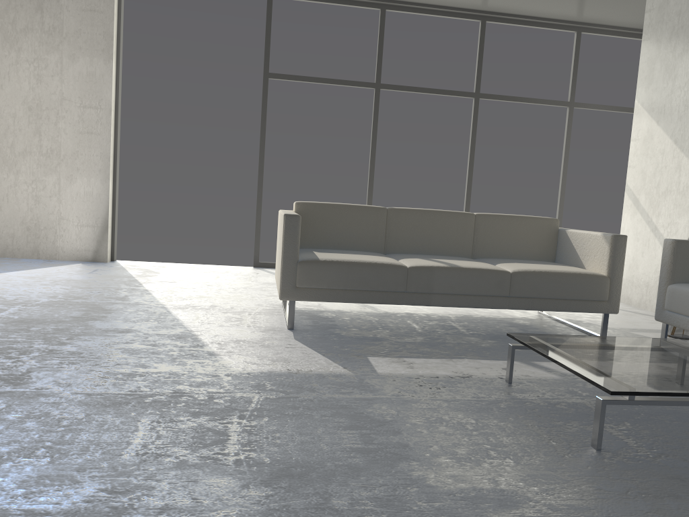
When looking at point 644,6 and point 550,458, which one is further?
point 644,6

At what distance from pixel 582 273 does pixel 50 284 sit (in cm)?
330

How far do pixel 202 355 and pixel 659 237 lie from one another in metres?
3.55

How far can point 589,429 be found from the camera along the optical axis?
1.92 m

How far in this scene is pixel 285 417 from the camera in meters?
1.85

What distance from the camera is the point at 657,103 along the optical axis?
453 centimetres

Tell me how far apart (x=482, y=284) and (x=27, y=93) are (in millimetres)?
4094

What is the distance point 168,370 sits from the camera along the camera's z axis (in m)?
2.24

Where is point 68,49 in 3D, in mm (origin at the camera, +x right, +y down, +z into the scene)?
(-2293, -1734, 4953)

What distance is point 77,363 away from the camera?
2.25 meters

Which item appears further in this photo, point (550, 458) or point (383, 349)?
point (383, 349)

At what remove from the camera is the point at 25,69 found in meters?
4.92

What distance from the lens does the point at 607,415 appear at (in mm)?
2074

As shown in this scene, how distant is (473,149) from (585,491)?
4.56 metres

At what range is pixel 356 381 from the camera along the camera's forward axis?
7.44 ft

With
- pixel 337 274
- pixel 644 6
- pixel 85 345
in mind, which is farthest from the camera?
pixel 644 6

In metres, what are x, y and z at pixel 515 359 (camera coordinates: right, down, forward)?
(0.79, 0.47, 2.76)

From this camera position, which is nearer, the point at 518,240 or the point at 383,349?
the point at 383,349

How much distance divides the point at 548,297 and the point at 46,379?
7.99 ft

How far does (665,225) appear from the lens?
4.37m

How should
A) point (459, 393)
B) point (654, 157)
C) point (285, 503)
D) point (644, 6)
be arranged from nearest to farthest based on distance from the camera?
point (285, 503), point (459, 393), point (654, 157), point (644, 6)

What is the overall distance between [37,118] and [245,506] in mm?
4679

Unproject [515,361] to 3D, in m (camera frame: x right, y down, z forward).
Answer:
(0.78, 0.47, 2.73)
